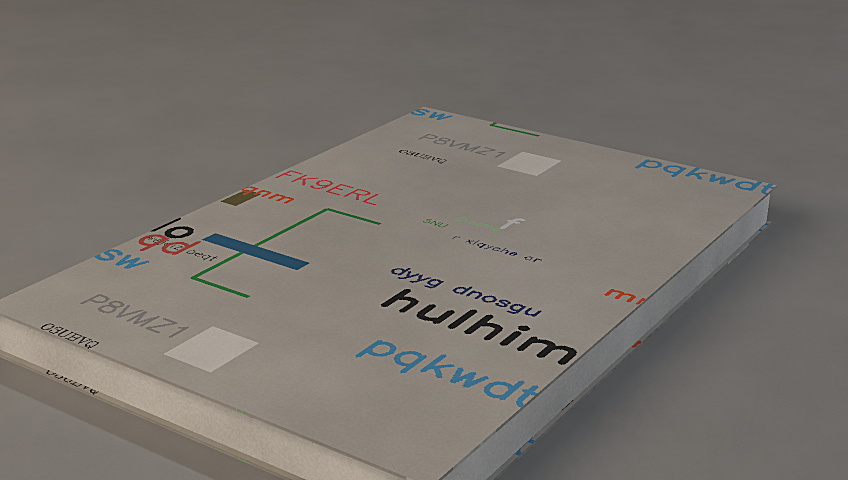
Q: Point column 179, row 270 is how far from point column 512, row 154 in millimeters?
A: 158 mm
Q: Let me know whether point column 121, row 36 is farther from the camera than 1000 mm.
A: No
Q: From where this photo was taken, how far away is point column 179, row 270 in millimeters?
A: 405 mm
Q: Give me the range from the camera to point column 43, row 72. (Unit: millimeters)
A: 655 mm
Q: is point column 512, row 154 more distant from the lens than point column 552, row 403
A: Yes
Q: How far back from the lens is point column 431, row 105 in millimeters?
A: 613 mm
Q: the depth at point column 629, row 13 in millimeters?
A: 785 mm
